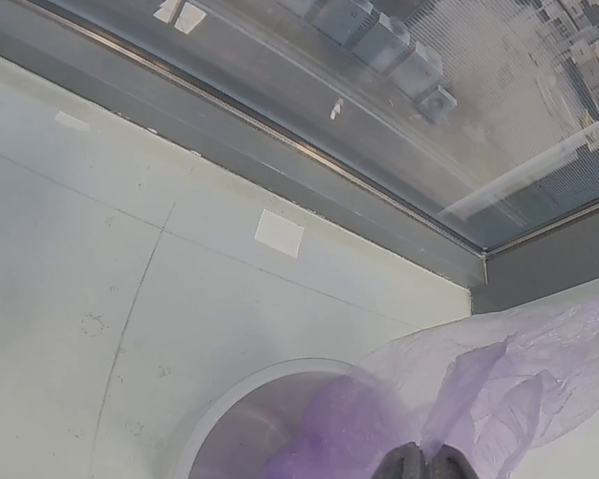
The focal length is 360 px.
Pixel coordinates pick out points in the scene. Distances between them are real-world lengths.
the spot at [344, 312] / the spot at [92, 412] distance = 40.4 centimetres
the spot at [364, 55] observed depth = 48.0 centimetres
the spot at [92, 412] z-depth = 38.4 centimetres
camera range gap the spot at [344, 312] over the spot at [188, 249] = 9.5 centimetres
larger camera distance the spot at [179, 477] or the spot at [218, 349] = the spot at [218, 349]
